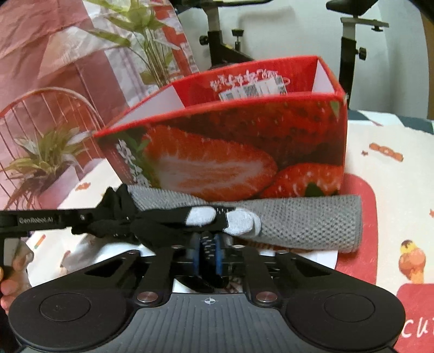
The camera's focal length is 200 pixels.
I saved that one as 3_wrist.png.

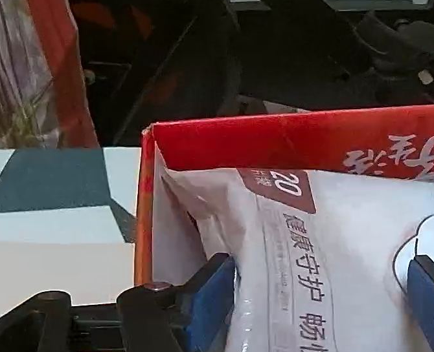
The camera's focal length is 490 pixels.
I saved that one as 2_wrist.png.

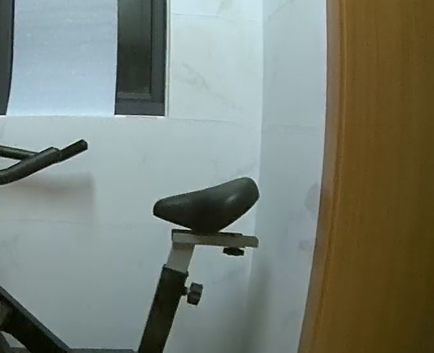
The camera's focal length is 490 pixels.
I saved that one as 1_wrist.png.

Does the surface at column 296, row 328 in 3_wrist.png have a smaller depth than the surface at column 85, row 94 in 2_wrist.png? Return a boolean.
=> true
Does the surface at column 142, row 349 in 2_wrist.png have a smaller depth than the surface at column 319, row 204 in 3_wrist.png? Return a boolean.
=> true
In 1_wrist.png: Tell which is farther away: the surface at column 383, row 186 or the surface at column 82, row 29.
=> the surface at column 82, row 29
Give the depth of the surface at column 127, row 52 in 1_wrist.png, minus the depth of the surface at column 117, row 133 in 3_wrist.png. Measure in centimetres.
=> 121.8 cm
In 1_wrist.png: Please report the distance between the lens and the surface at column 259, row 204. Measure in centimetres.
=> around 134.1 cm
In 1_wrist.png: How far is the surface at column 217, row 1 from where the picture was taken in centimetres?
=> around 131.5 cm
